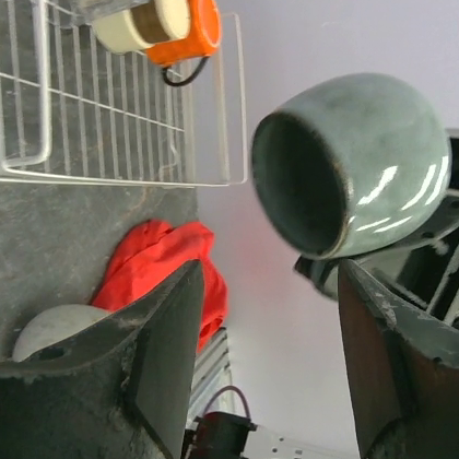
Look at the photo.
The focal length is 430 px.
Looking at the grey-green mug at x=352, y=155, how wide is it in cm? Roughly is fine.
About 10 cm

So how far is the grey-green mug at x=352, y=155 from the orange mug at x=201, y=43 in cm? Roughly is fine.
About 41 cm

Depth-wise, which is further back, the orange mug at x=201, y=43 or the dish rack at x=30, y=101?
The orange mug

